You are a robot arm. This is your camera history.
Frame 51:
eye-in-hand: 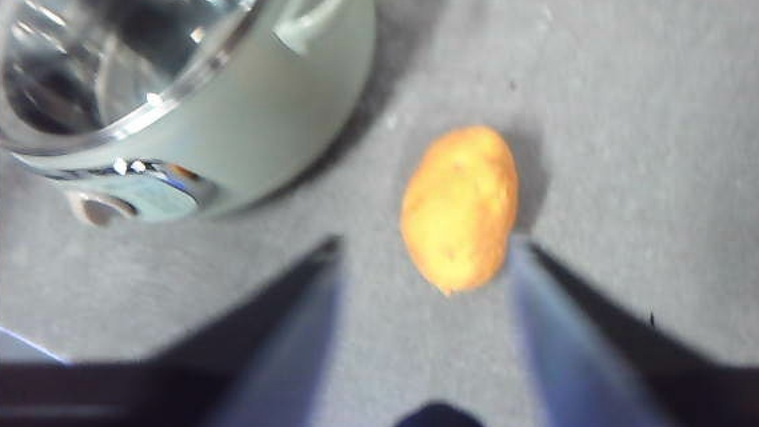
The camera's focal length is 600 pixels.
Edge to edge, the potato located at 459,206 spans 7 centimetres.
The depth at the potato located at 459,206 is 32 centimetres.
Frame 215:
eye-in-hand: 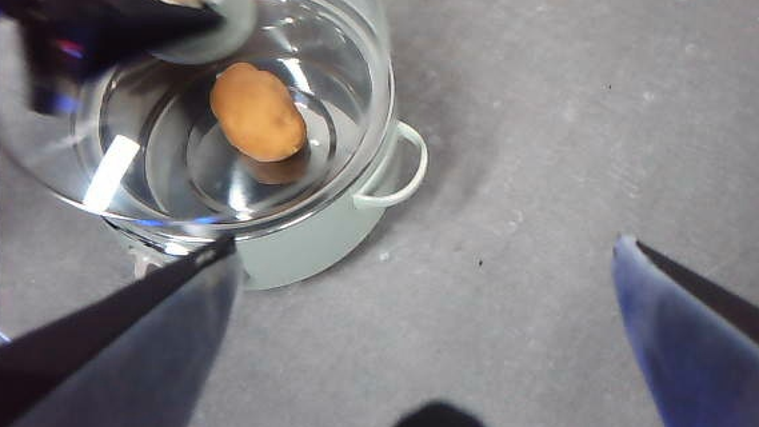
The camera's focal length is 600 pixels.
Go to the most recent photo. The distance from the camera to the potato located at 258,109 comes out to 48 centimetres.
